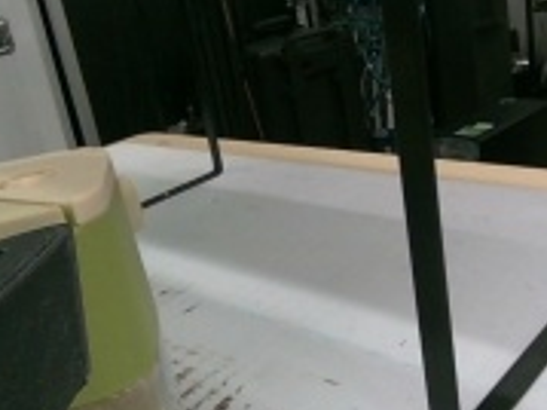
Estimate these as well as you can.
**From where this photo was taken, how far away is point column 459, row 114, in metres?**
about 2.556 m

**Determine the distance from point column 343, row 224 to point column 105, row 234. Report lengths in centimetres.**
about 28.2 cm

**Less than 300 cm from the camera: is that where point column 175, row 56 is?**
yes

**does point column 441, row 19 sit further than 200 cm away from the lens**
yes

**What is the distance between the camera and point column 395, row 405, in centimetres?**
about 25.7 cm

